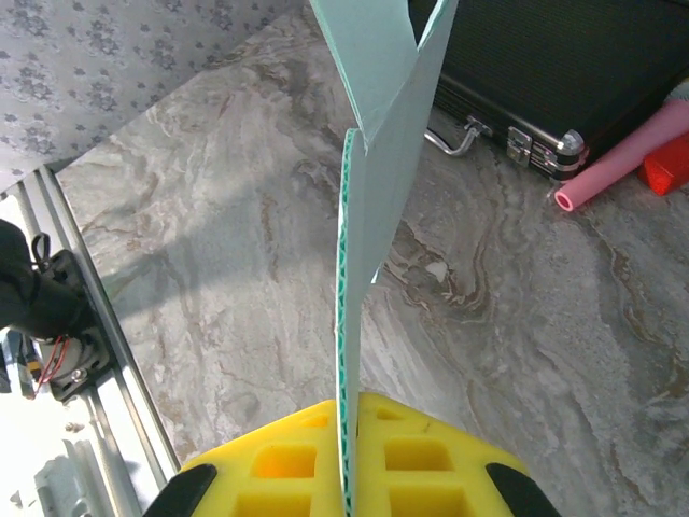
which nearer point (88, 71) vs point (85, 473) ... point (85, 473)
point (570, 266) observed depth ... 14.4 inches
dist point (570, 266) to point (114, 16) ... 26.6 inches
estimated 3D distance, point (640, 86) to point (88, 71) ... 27.6 inches
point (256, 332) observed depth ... 16.4 inches
